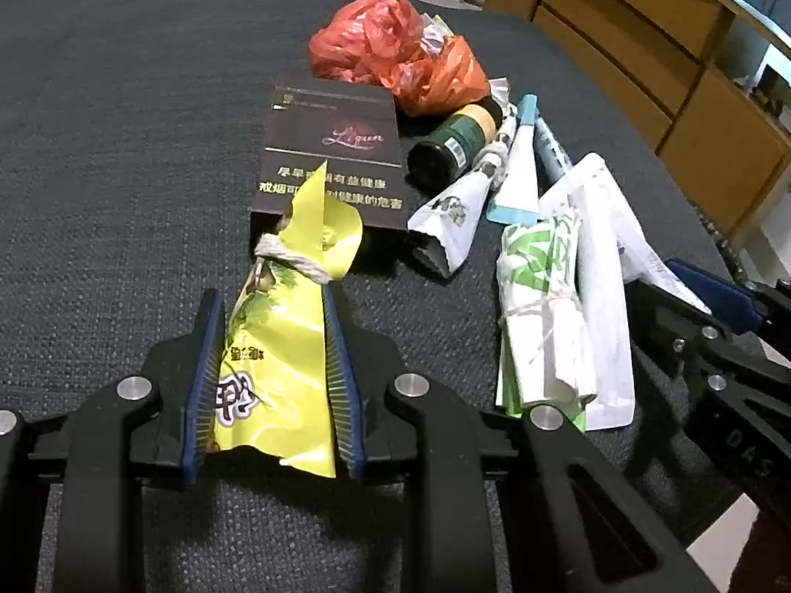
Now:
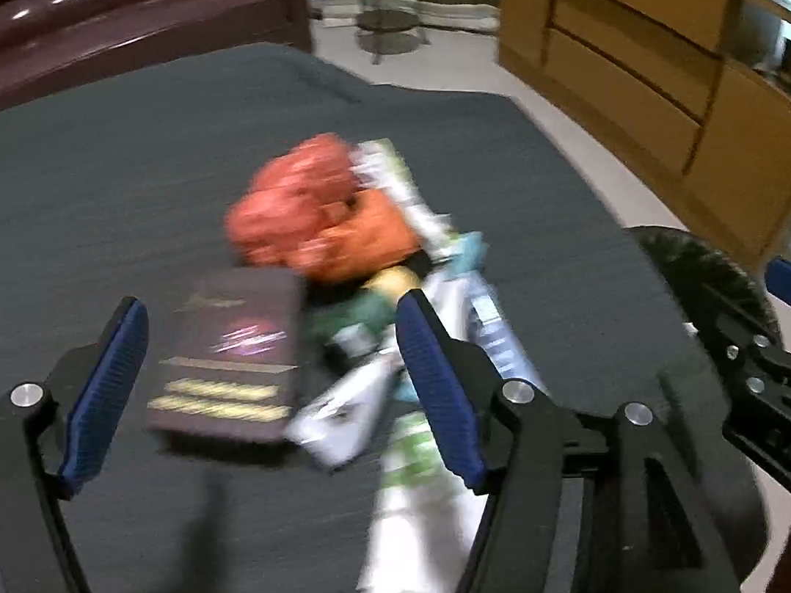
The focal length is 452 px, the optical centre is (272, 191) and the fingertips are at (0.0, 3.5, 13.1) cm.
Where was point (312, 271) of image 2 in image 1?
[404, 92]
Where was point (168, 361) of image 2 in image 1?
[271, 149]
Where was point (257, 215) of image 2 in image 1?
[344, 37]
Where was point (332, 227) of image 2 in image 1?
[413, 61]
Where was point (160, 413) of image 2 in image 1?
[271, 197]
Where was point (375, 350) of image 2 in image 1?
[470, 169]
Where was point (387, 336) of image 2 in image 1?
[480, 157]
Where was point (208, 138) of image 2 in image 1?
out of view
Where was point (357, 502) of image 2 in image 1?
[474, 311]
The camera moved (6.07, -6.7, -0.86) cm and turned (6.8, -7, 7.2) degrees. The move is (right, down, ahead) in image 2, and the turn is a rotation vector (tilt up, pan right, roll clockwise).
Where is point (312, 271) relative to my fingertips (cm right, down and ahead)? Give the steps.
Match in image 1: (404, 92)
Lens distortion: small
Corrected for the turn = (404, 92) rotated by (-6.8, 7, -7.2) degrees = (452, 124)
Disparity in y = 124 - 271 = -147 px
Pixels from centre = 124 - 191 = -67 px
Depth = (focal length * move down - pixels from centre * move ahead) / disparity = (452 * (-6.7) - (-67) * (-0.86)) / (-147) = (-3028.4 - 57.62) / (-147) = -3086.02 / (-147) = 21.0 cm
Right of the camera = (x - centre x) * depth / focal length = (312 - 272) * 21.0 / 452 = 1.9 cm
Down from the camera = (y - centre y) * depth / focal length = (271 - 191) * 21.0 / 452 = 3.7 cm
From the fingertips = (right, down, depth) - fingertips = (1.9, 3.7, 21.0) - (0.0, 3.5, 13.1) = (1.9, 0.2, 7.9) cm
Between the fingers? no
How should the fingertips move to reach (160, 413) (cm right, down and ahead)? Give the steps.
Match in image 1: (271, 197)
Lens distortion: too large to triangulate
Estimated depth ~ 15.7 cm
Right of the camera ~ -4.4 cm
Down from the camera ~ 8.7 cm
From the fingertips = (right, down, depth) - fingertips = (-4.4, 8.7, 15.7) - (0.0, 3.5, 13.1) = (-4.4, 5.2, 2.6) cm
Between the fingers? no
